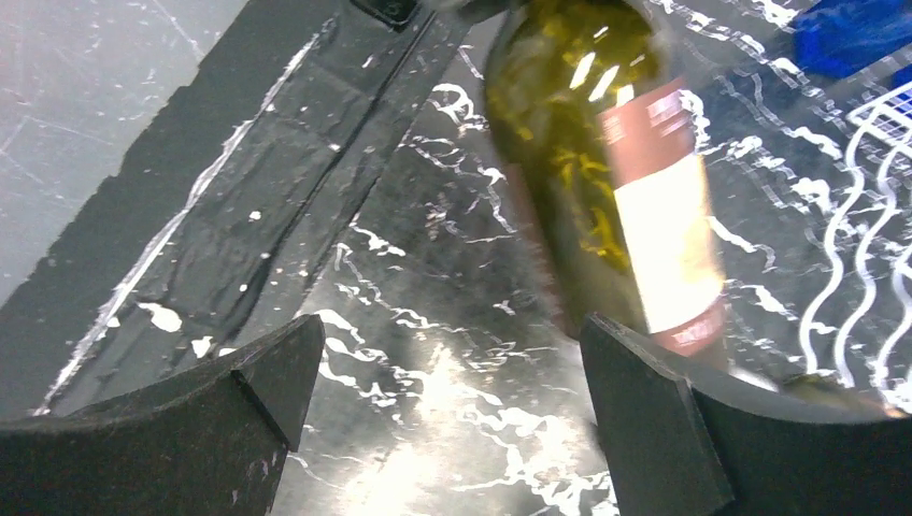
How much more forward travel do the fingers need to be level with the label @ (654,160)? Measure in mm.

45 mm

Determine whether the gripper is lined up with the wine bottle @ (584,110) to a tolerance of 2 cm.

no

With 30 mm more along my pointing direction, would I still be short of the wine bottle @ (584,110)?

yes

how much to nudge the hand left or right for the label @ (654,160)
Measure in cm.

6.9 cm right

